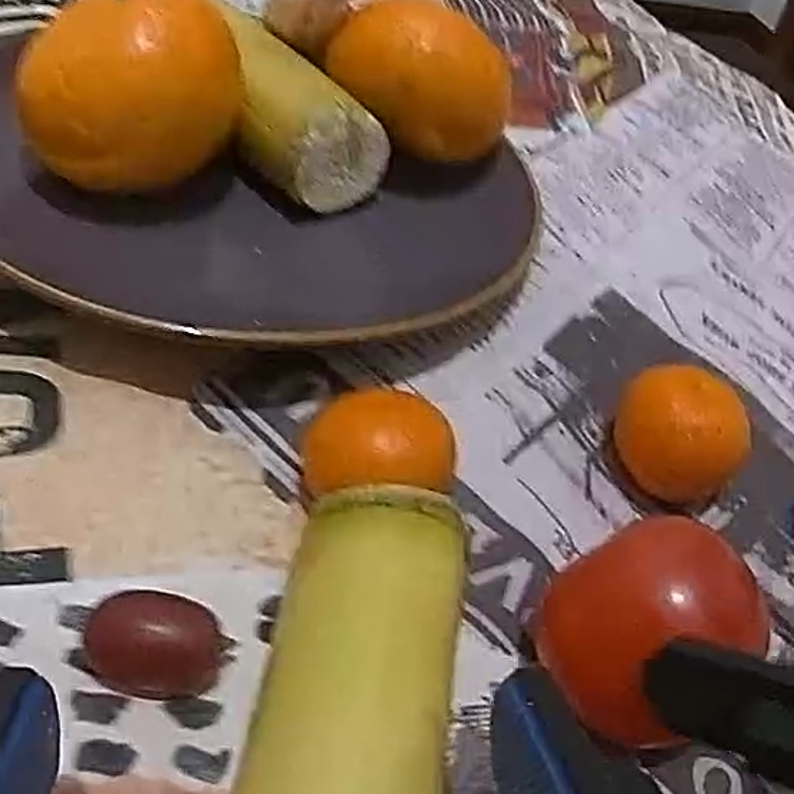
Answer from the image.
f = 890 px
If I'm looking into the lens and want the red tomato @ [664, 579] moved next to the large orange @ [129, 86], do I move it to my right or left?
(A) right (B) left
(A)
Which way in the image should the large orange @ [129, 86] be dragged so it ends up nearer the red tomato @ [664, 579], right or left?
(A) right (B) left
(A)
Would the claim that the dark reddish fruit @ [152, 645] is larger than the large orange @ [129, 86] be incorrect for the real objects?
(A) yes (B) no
(A)
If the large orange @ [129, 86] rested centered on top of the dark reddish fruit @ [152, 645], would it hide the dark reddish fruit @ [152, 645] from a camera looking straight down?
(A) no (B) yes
(B)
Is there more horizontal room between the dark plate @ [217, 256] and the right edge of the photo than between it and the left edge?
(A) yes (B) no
(A)
